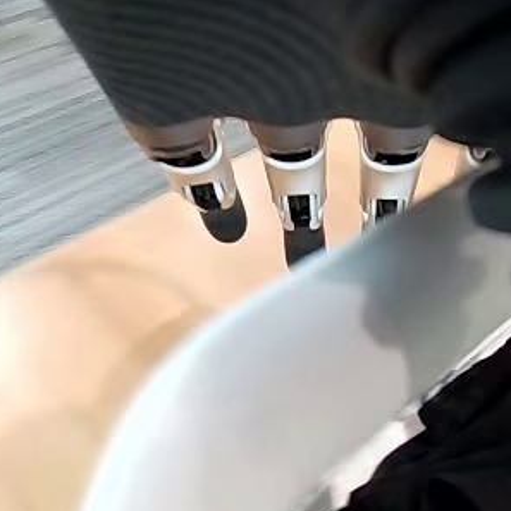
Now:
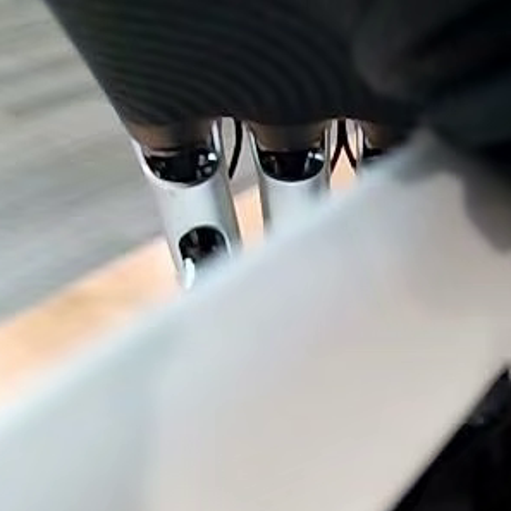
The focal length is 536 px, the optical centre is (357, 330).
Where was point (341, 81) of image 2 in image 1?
on the gripper
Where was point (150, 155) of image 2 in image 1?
on the gripper
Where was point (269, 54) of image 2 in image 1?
on the gripper
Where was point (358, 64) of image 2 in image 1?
on the gripper
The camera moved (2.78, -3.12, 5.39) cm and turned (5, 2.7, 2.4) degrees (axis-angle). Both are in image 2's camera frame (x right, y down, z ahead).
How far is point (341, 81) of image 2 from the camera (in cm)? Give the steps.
Same point in image 1: it moves with the camera, so can't triangulate
Estimated depth ≈ 7.5 cm
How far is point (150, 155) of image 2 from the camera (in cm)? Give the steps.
Same point in image 1: it moves with the camera, so can't triangulate
Estimated depth ≈ 10.3 cm
